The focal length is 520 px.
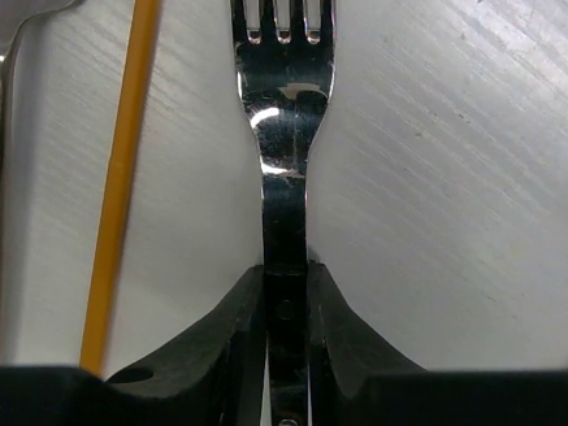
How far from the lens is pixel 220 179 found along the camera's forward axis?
0.139 metres

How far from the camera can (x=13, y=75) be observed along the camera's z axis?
0.129 m

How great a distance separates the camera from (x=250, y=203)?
0.466ft

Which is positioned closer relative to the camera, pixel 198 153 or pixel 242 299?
pixel 242 299

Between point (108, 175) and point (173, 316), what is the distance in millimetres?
48

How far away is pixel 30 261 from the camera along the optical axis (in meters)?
0.153

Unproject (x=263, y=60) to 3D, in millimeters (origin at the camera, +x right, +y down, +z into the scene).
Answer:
(-5, -36, 120)

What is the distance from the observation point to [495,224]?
14.2cm

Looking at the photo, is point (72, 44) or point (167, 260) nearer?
point (72, 44)

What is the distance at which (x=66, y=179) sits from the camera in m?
0.141

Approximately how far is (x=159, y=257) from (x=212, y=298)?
0.066 feet

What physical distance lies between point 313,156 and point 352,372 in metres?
0.073

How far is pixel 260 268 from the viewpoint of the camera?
139mm

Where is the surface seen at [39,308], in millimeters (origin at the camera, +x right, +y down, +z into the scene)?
(-75, 29, 160)

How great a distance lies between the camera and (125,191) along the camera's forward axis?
14.0 centimetres

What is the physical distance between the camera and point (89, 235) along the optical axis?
0.148m

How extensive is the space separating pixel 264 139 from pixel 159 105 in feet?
0.095

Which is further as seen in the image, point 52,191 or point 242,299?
point 52,191

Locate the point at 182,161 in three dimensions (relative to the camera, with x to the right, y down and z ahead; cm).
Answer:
(-2.7, -1.4, 13.7)

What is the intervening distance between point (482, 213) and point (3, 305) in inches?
5.72

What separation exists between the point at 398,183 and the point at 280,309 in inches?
1.84
